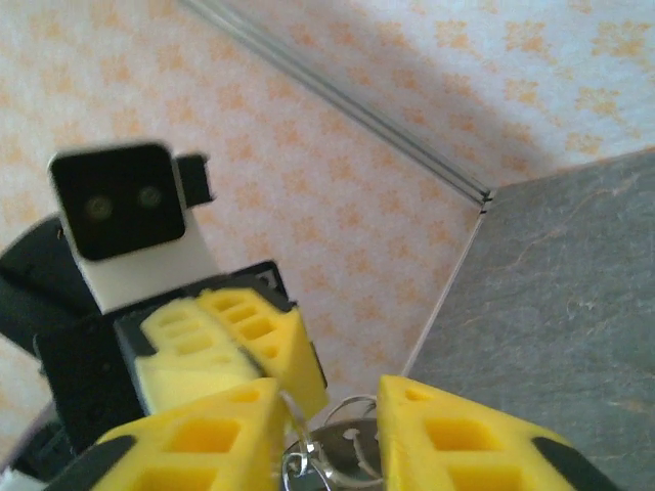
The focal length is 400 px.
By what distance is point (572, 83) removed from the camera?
0.483 meters

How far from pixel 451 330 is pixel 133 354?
0.627m

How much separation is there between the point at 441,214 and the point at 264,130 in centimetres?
40.1

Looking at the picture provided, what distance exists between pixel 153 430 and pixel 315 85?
76.2 centimetres

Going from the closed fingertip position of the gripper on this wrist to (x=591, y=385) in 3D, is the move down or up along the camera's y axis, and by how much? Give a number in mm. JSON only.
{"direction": "down", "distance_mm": 113}

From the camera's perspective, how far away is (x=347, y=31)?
61.0cm

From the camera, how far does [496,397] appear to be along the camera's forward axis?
1.675 feet

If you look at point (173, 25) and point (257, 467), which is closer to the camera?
point (257, 467)

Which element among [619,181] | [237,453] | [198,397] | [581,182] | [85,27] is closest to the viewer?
[237,453]

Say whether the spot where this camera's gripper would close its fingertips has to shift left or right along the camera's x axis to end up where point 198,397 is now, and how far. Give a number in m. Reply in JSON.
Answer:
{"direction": "left", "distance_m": 0.034}

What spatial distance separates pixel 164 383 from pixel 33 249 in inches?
5.99

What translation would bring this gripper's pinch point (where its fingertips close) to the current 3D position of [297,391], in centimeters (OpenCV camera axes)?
(-0.9, 0.3, 1.0)

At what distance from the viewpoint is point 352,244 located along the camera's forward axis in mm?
797

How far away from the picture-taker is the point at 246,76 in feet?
2.424

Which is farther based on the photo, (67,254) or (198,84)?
(198,84)

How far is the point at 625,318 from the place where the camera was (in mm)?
415

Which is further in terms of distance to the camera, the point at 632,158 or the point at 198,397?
the point at 632,158

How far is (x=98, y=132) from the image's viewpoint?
676 millimetres

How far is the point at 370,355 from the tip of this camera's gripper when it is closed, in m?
0.747

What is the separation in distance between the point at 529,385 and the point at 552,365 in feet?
0.119

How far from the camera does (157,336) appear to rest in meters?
0.118

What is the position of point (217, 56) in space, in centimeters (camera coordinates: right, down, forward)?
(-20.8, -33.8, 72.5)

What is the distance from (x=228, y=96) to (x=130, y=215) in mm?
643

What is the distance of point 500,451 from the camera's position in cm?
6.0

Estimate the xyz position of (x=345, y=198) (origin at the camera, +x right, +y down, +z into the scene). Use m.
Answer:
(0.027, -0.085, 0.792)

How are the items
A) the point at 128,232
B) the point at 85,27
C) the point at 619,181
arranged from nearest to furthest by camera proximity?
1. the point at 128,232
2. the point at 619,181
3. the point at 85,27

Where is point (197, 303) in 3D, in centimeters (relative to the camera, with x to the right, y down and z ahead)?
(-4.7, 2.1, 13.8)
